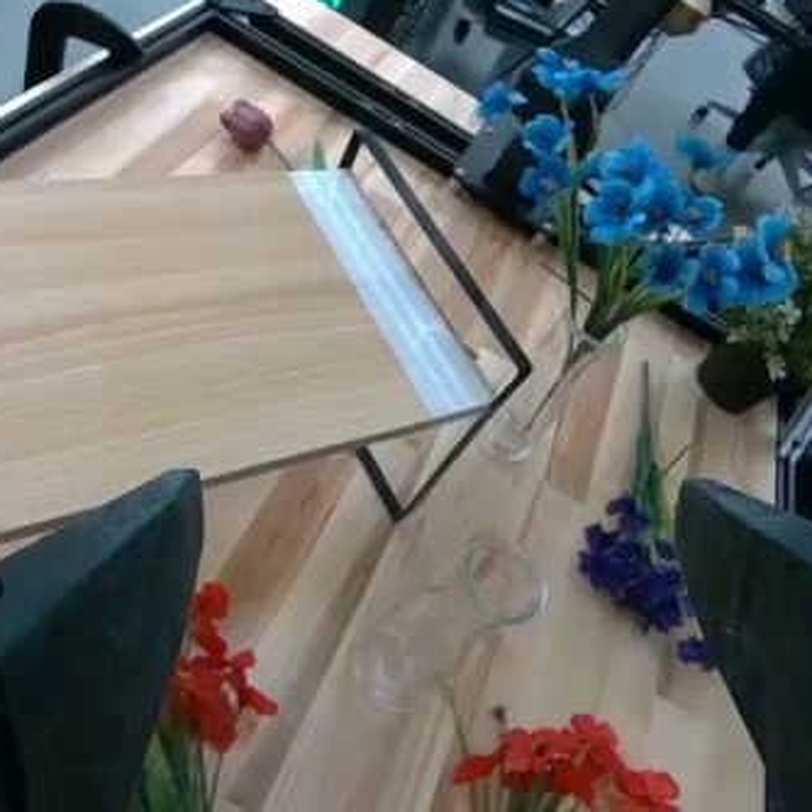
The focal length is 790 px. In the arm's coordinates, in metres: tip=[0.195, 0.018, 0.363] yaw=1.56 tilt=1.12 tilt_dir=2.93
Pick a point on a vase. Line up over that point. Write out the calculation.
Vase: pixel (410, 652)
Spot straight below the gripper: below the picture
Error right in the picture ≈ 0.151 m
Error up in the picture ≈ 0.141 m
Picture right, in the arm's axes = (cos(yaw), sin(yaw)) = (cos(1.56), sin(1.56)) = (0.011, 1.000)
Picture up, in the arm's axes = (-sin(yaw), cos(yaw)) = (-1.000, 0.011)
Move = error right · picture right + error up · picture up = 0.151 · (0.011, 1.000) + 0.141 · (-1.000, 0.011) = (-0.139, 0.153) m
Target = tip + move = (0.195, 0.018) + (-0.139, 0.153) = (0.056, 0.171) m
Length of the move = √((-0.139)² + 0.153²) = 0.207 m
Lined up before the move (within 0.02 m)? 0.207 ≥ 0.02, so no
